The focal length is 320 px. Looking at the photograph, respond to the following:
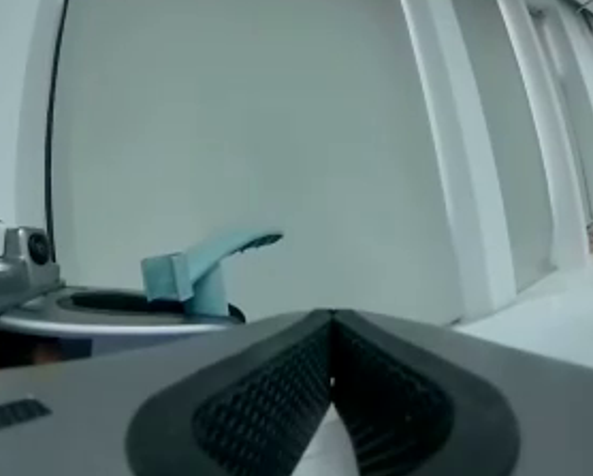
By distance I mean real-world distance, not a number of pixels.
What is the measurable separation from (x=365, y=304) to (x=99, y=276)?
95.3 centimetres

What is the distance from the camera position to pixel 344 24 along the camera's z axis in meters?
1.231

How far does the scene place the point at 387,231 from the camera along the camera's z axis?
1.329 meters

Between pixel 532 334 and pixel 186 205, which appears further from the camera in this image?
pixel 532 334

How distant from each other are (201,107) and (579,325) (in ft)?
5.955

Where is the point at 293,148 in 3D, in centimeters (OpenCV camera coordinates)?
(-1.5, -33.0, 116.6)

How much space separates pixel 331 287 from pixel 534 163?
64.75 inches

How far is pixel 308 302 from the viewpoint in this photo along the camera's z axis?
47.71 inches

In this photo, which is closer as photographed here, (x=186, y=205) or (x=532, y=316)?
(x=186, y=205)

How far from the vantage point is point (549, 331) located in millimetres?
1227

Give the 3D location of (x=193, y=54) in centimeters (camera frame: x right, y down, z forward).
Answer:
(-39.3, -64.0, 101.1)

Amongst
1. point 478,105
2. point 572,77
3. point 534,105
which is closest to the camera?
point 478,105

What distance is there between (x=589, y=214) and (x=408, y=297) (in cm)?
225.7

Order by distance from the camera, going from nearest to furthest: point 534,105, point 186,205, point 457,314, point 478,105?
1. point 186,205
2. point 478,105
3. point 457,314
4. point 534,105

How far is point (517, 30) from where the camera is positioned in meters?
1.663

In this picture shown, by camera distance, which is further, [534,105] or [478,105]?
[534,105]

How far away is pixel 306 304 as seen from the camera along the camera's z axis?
1.208 meters

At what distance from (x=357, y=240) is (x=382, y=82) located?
0.732m

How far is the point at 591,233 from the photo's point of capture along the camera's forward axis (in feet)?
6.693

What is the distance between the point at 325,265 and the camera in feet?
4.036

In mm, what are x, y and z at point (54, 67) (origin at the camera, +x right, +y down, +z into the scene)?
(-830, -508, 844)

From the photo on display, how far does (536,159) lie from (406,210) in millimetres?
1247

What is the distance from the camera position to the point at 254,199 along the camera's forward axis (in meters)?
1.122
